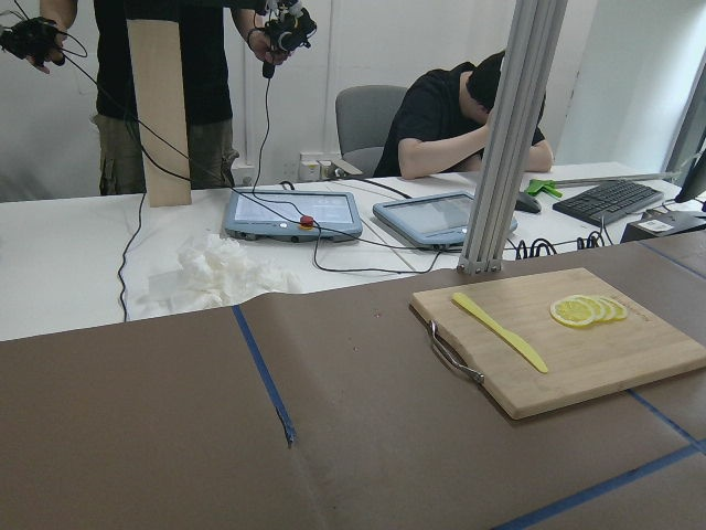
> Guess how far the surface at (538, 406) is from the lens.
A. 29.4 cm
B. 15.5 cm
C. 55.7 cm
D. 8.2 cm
C. 55.7 cm
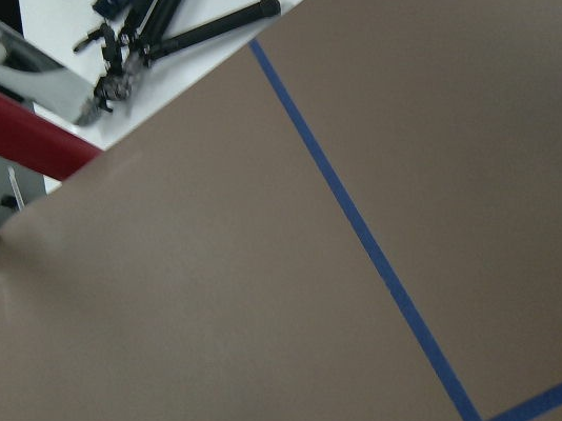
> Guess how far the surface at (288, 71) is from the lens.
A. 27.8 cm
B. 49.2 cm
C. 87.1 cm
B. 49.2 cm
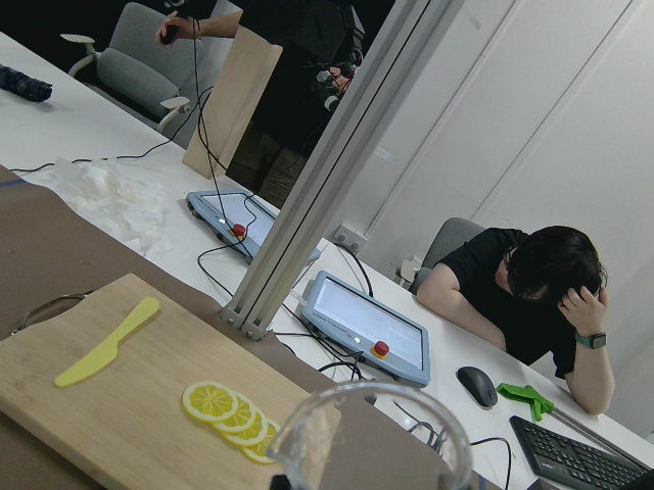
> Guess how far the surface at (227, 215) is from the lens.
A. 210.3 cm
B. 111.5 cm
B. 111.5 cm
